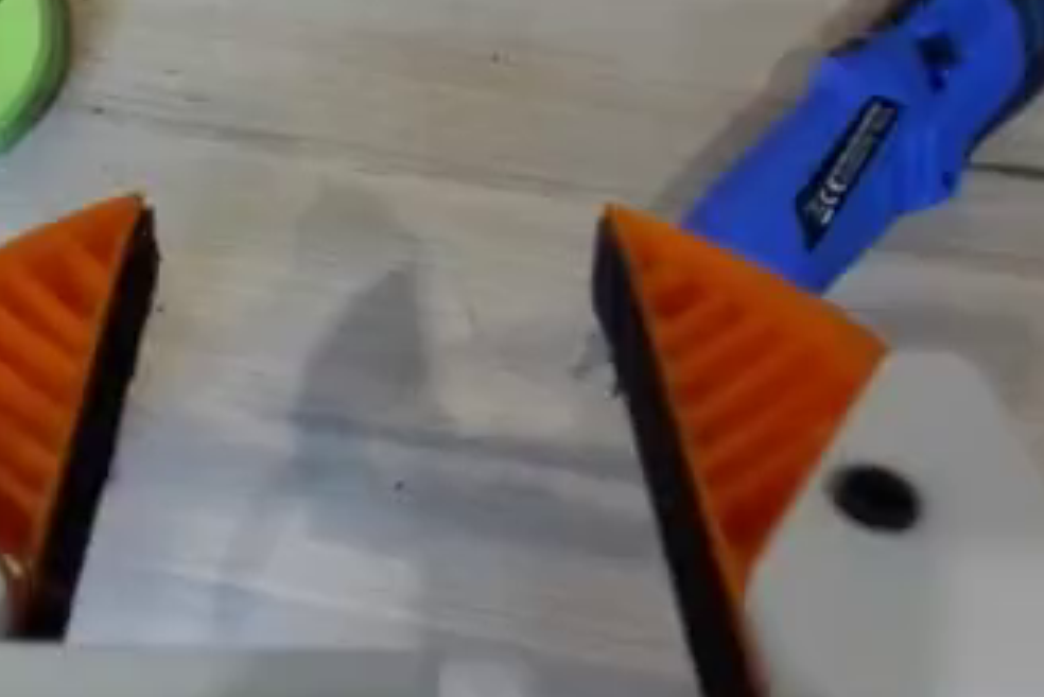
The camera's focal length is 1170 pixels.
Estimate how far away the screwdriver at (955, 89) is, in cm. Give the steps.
Real span ≈ 4.7 cm
Endpoints: (880, 23), (999, 128)
Apparent span = √((999 - 880)² + (128 - 23)²) = 159 px
Depth = focal length · real span / apparent span = 1170 · 4.7 / 159 = 34.6 cm
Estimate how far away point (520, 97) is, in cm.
39.5
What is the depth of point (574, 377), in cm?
38.3
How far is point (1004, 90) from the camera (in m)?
0.348
